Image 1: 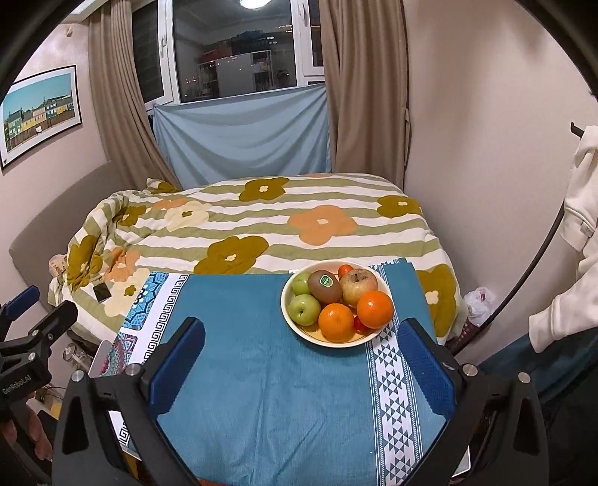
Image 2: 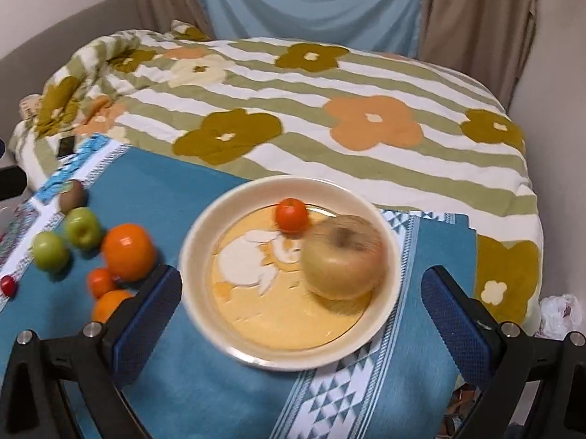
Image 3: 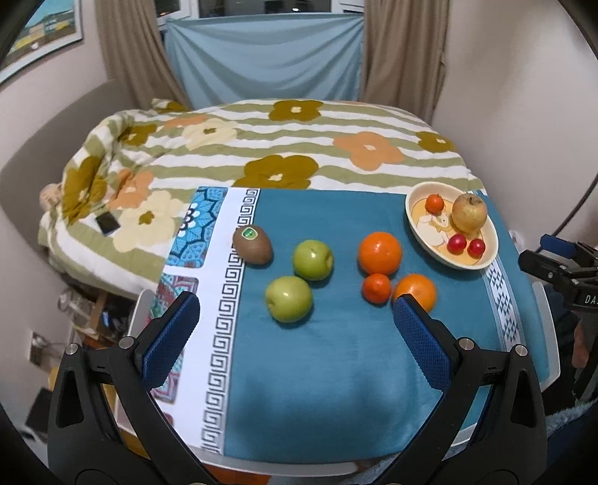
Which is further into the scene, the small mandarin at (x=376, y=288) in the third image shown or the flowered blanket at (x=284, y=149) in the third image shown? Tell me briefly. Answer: The farther one is the flowered blanket.
